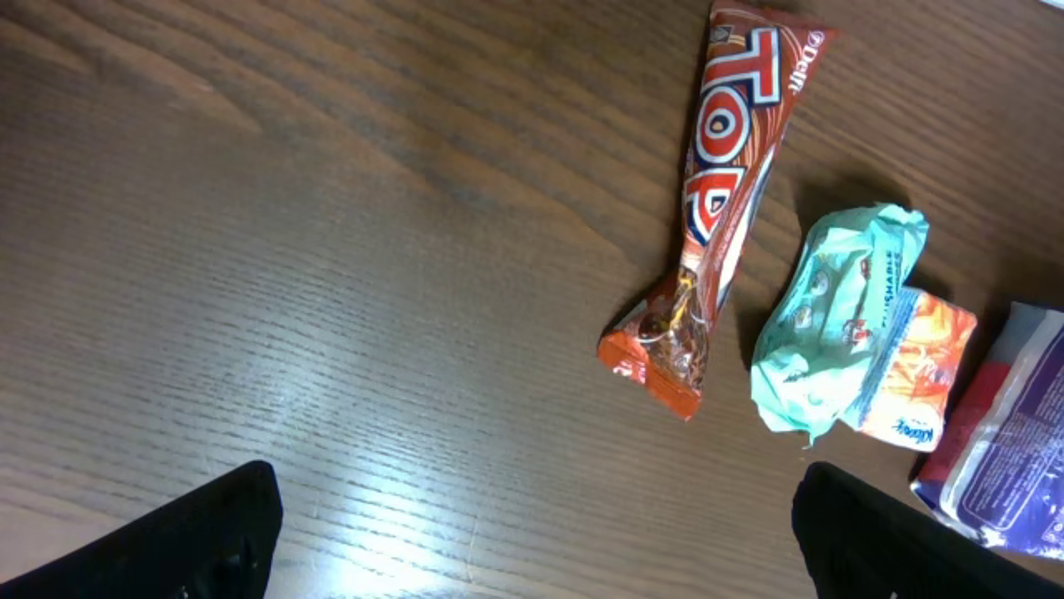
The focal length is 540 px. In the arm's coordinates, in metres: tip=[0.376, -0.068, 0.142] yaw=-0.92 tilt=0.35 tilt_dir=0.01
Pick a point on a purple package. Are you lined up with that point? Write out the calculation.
Purple package: at (988, 483)
Going straight down, the gripper lands at: (460, 316)
Gap right in the image ≈ 0.259 m
Gap up in the image ≈ -0.085 m
Image right, in the arm's axes = (cos(yaw), sin(yaw)) = (cos(-0.92), sin(-0.92)) = (0.606, -0.796)
Image up, in the arm's axes = (-sin(yaw), cos(yaw)) = (0.796, 0.606)
Move = gap right * image right + gap up * image up = 0.259 * (0.606, -0.796) + (-0.085) * (0.796, 0.606) = (0.089, -0.258) m
Target = tip + move = (0.376, -0.068) + (0.089, -0.258) = (0.465, -0.326) m
Distance to move = sqrt(0.089^2 + (-0.258)^2) = 0.273 m
Lined up (within 0.02 m)? 0.273 >= 0.02, so no
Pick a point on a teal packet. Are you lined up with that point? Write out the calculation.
Teal packet: at (828, 323)
Going straight down, the gripper lands at: (460, 316)
Gap right in the image ≈ 0.164 m
Gap up in the image ≈ -0.002 m
Image right, in the arm's axes = (cos(yaw), sin(yaw)) = (cos(-0.92), sin(-0.92)) = (0.606, -0.796)
Image up, in the arm's axes = (-sin(yaw), cos(yaw)) = (0.796, 0.606)
Move = gap right * image right + gap up * image up = 0.164 * (0.606, -0.796) + (-0.002) * (0.796, 0.606) = (0.098, -0.132) m
Target = tip + move = (0.376, -0.068) + (0.098, -0.132) = (0.474, -0.200) m
Distance to move = sqrt(0.098^2 + (-0.132)^2) = 0.164 m
Lined up (within 0.02 m)? 0.164 >= 0.02, so no
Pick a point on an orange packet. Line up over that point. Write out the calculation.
Orange packet: at (767, 44)
Going straight down, the gripper lands at: (460, 316)
Gap right in the image ≈ 0.121 m
Gap up in the image ≈ 0.114 m
Image right, in the arm's axes = (cos(yaw), sin(yaw)) = (cos(-0.92), sin(-0.92)) = (0.606, -0.796)
Image up, in the arm's axes = (-sin(yaw), cos(yaw)) = (0.796, 0.606)
Move = gap right * image right + gap up * image up = 0.121 * (0.606, -0.796) + 0.114 * (0.796, 0.606) = (0.164, -0.027) m
Target = tip + move = (0.376, -0.068) + (0.164, -0.027) = (0.540, -0.095) m
Distance to move = sqrt(0.164^2 + (-0.027)^2) = 0.166 m
Lined up before moving (within 0.02 m)? 0.166 >= 0.02, so no
